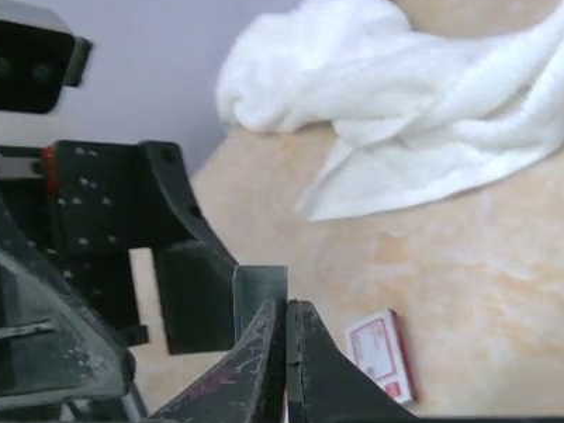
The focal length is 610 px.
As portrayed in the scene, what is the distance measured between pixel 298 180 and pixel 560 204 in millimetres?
255

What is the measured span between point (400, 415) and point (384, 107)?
0.434 meters

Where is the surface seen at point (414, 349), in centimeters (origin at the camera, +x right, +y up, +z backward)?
(8.6, -9.0, -39.1)

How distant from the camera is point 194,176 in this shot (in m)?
0.720

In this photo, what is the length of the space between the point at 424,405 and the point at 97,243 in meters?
0.219

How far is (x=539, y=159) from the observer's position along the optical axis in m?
0.409

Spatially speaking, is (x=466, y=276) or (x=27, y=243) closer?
(x=27, y=243)

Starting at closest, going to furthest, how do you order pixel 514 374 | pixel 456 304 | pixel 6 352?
1. pixel 6 352
2. pixel 514 374
3. pixel 456 304

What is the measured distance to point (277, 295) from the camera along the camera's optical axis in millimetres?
151

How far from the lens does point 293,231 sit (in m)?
0.541

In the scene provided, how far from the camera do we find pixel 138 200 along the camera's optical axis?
0.282m

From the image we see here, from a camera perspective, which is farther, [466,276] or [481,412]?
[466,276]

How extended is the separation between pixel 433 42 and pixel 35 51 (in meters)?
0.322

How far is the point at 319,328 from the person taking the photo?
4.67 inches

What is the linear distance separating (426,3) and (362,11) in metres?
0.069

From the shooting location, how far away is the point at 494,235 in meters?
0.400

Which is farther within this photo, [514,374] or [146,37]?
[146,37]

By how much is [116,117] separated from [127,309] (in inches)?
18.38

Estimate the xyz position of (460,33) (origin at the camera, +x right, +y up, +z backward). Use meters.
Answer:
(0.161, 0.161, -0.545)

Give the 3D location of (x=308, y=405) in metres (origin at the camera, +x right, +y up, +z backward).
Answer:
(0.004, -0.027, -0.082)

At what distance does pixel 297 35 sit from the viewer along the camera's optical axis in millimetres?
658

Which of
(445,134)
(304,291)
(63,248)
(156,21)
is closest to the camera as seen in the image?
(63,248)

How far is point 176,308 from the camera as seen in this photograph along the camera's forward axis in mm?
267
